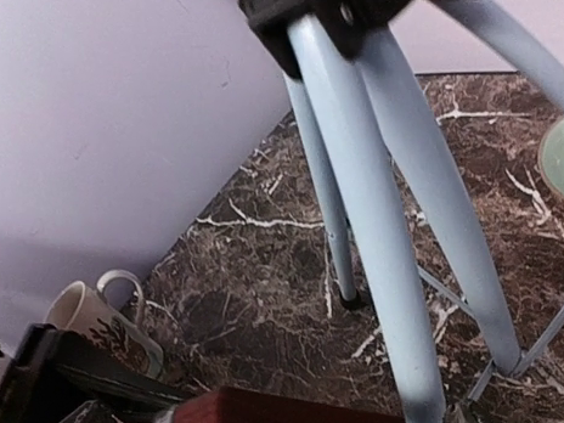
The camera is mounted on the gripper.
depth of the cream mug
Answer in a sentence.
The cream mug sits 42.3 cm from the camera.

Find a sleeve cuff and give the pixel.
I can't answer that: there isn't a sleeve cuff in the photo.

